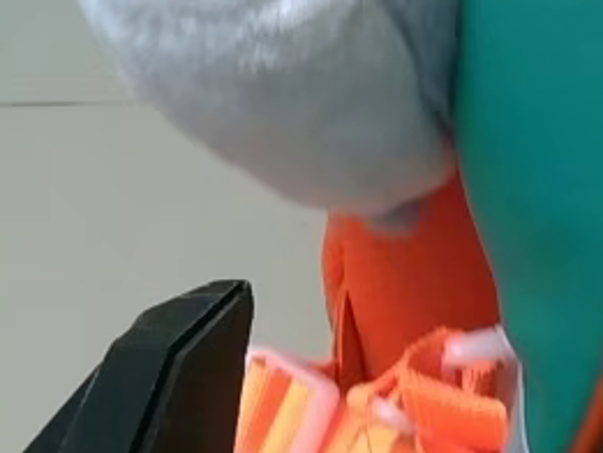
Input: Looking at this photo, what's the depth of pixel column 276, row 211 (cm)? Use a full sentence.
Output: The camera is separated from pixel column 276, row 211 by 44.3 centimeters.
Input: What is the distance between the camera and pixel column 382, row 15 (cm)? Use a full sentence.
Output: The range from the camera to pixel column 382, row 15 is 12.2 centimeters.
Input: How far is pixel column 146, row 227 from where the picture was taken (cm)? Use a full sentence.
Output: The camera sees pixel column 146, row 227 at a depth of 45.3 centimeters.
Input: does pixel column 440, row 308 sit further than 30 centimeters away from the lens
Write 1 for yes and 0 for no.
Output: 0
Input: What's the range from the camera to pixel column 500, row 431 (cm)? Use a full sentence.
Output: Pixel column 500, row 431 lies at roughly 15.0 centimeters from the camera.
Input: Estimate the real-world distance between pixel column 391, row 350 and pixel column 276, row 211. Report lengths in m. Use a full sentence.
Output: Measured point to point, pixel column 391, row 350 and pixel column 276, row 211 are 0.228 meters apart.
